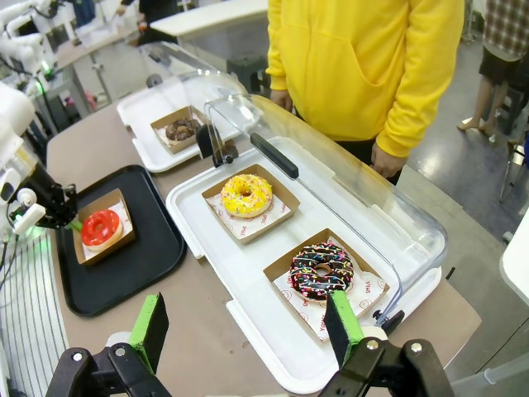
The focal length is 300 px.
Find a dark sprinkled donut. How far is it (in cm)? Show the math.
Position in the image: (324, 255)
Opposite edges: (291, 278), (352, 265)
Span in the image = sqrt((352 - 291)^2 + (278 - 265)^2) = 62 px
True span ≈ 9.6 cm
Depth = focal length * true span / span in the image = 300 * 9.6 / 62 = 46.5 cm
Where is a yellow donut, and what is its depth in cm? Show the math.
Position in the image: (246, 193)
Opposite edges: (221, 196), (272, 196)
Span in the image = 272 - 221 = 51 px
True span ≈ 9.6 cm
Depth = focal length * true span / span in the image = 300 * 9.6 / 51 = 56.5 cm
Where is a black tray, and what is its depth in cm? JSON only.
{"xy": [96, 287], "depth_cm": 51.9}
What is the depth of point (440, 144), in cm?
181.1
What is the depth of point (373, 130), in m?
0.605
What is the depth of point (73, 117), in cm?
213.0
